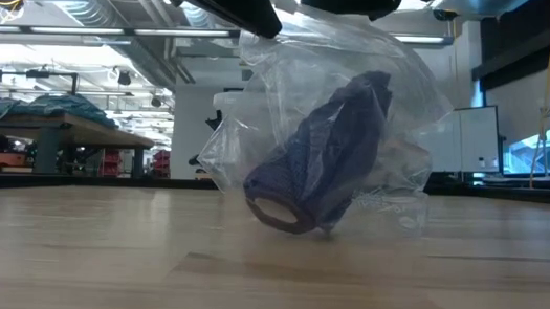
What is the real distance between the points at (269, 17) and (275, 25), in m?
0.006
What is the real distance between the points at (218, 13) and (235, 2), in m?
0.02
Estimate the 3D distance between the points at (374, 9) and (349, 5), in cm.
2.2
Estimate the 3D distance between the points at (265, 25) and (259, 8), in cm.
1.1
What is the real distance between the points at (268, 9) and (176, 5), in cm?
10.2
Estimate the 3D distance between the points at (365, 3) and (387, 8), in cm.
1.9
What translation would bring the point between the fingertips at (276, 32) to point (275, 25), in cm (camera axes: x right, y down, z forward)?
-0.1, -0.3, -0.6
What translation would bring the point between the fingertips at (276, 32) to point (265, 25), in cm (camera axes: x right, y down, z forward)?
-0.7, -0.2, -0.8
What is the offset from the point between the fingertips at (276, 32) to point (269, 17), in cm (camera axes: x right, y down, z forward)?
-0.4, -0.7, -0.9
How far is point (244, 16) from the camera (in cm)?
21.5
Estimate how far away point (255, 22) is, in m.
0.22
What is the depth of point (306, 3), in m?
0.25
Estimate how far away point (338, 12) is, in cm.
26.4
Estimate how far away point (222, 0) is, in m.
0.21
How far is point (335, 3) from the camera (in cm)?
25.7
